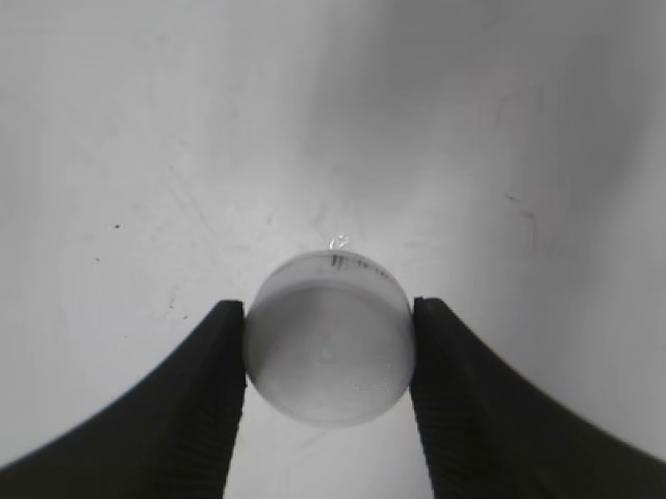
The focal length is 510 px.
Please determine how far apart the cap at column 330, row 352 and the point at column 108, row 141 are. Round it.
13 cm.
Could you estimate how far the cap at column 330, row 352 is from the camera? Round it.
11 cm.
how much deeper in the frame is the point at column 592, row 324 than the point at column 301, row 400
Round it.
8 cm.
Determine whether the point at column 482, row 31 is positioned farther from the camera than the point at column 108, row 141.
Nope.
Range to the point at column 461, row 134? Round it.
17 cm.
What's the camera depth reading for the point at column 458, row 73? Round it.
17 cm.
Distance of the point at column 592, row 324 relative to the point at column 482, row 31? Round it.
11 cm.
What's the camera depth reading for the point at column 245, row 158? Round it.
18 cm.
